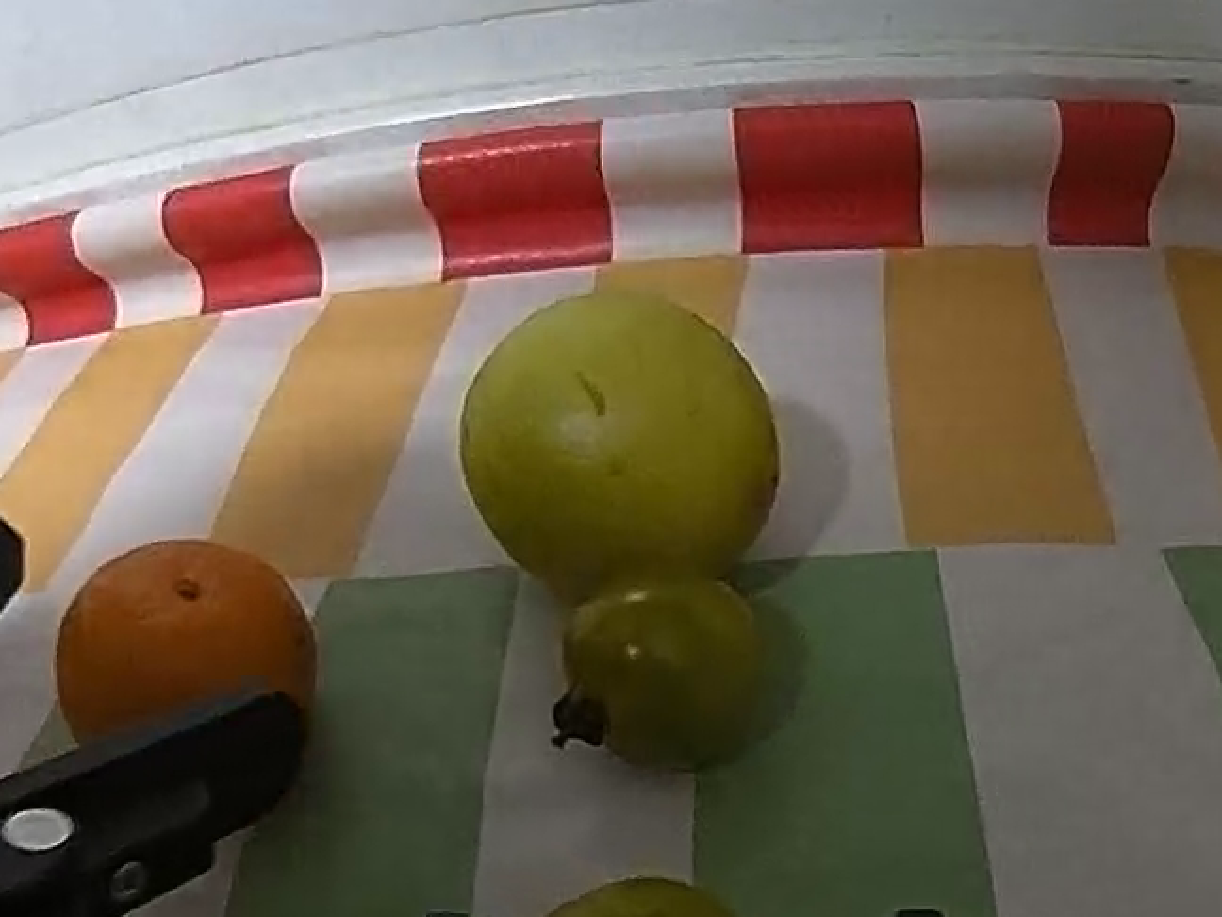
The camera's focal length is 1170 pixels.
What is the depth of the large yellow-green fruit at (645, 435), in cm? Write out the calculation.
Actual size ≈ 4.8 cm
Edge pixels: (462, 469), (770, 412)
Size in pixels = √((770 − 462)² + (469 − 412)²) = 313 px
Distance from the camera = focal length × actual size / size in pixels = 1170 × 4.8 / 313 = 17.9 cm
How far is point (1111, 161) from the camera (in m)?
0.244
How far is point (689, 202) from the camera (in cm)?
26.5
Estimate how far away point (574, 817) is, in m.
0.165
